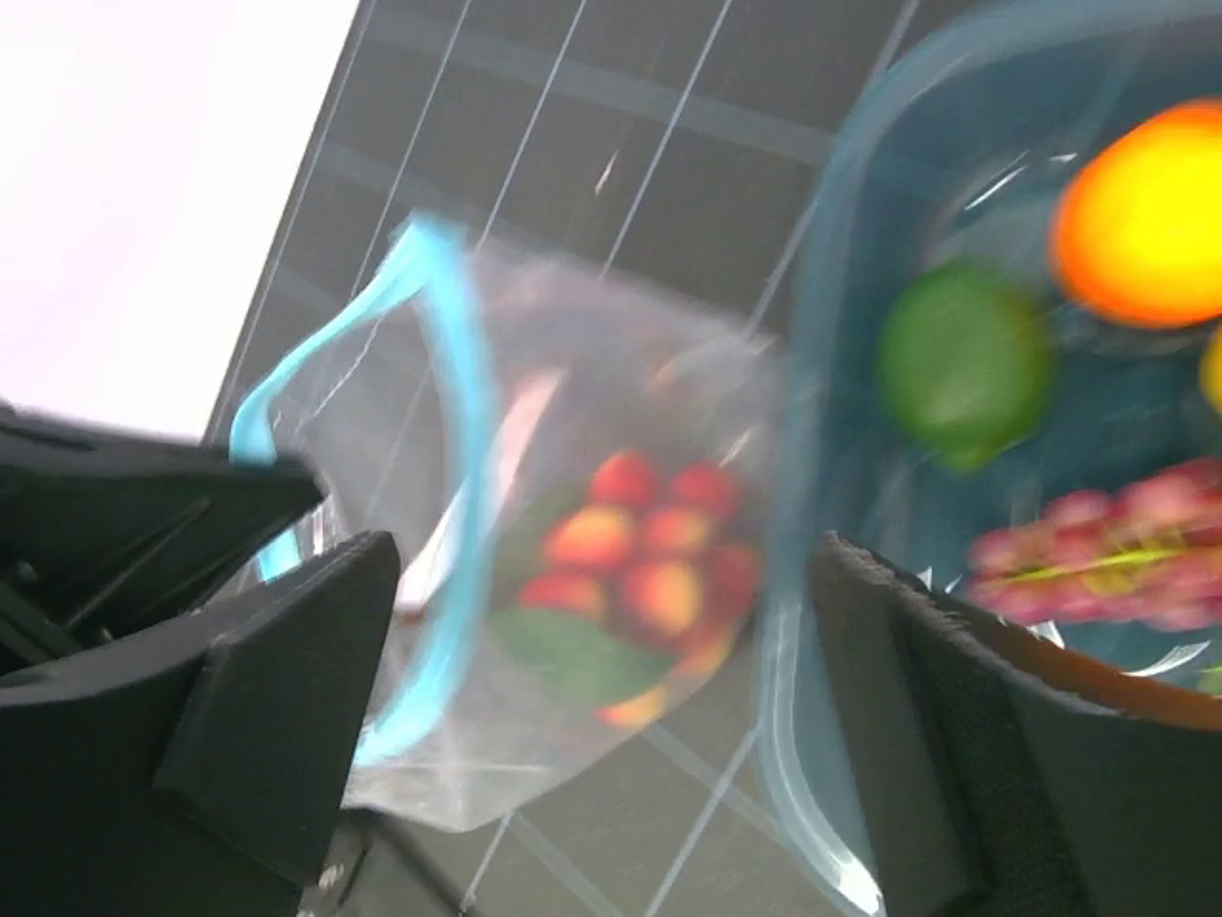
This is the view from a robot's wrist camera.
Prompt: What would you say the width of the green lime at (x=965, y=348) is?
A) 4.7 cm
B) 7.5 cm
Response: B

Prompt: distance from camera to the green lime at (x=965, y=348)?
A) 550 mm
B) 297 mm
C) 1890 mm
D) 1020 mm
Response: B

